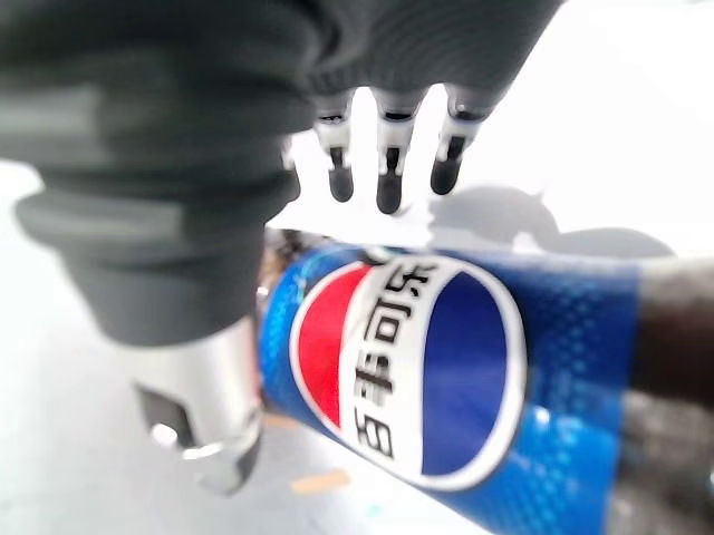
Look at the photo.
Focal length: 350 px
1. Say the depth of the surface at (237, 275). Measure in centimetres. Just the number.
7.7
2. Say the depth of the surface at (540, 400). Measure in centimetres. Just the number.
6.2
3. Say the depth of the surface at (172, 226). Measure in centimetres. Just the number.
6.9
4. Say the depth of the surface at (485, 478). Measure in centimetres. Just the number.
7.0
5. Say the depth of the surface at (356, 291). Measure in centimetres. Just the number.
8.6
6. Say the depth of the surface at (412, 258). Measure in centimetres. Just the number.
8.6
